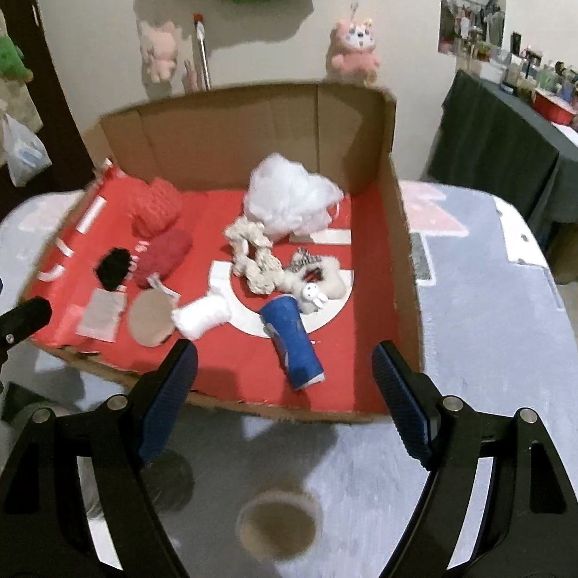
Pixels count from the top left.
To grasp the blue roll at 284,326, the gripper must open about 2.6 cm.
